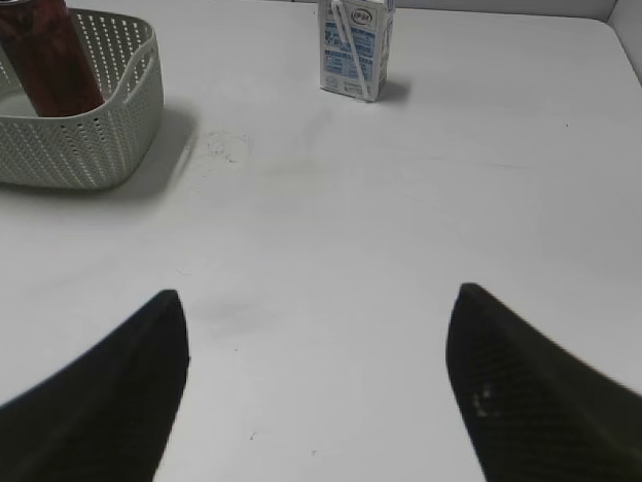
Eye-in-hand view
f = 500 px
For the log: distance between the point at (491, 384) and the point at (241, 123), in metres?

0.428 metres

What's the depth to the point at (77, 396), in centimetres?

7.7 centimetres

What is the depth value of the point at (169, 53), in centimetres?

56.1 centimetres

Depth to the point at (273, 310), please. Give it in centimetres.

36.3 centimetres

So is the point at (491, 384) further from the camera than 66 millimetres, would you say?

yes

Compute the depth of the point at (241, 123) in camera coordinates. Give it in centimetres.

48.8 centimetres

